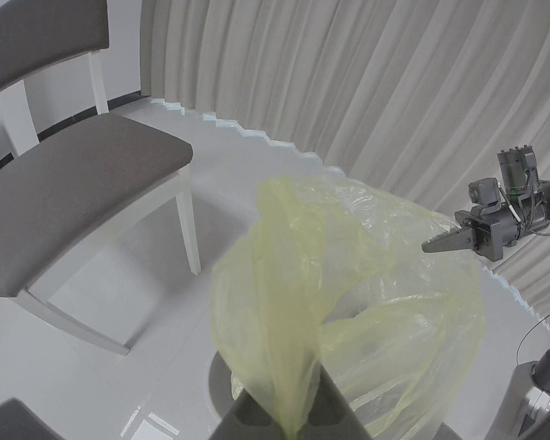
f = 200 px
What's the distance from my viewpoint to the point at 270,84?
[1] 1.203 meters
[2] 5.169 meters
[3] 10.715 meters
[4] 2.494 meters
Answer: [1] 1.203 meters
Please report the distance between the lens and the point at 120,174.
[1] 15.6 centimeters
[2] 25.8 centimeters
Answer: [2] 25.8 centimeters
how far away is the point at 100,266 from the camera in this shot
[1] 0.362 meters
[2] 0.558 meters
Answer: [2] 0.558 meters
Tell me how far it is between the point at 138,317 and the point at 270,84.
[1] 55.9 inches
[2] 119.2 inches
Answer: [1] 55.9 inches
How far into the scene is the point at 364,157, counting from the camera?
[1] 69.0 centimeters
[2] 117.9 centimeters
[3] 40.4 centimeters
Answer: [2] 117.9 centimeters
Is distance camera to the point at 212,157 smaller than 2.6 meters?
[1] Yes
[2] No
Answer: [1] Yes
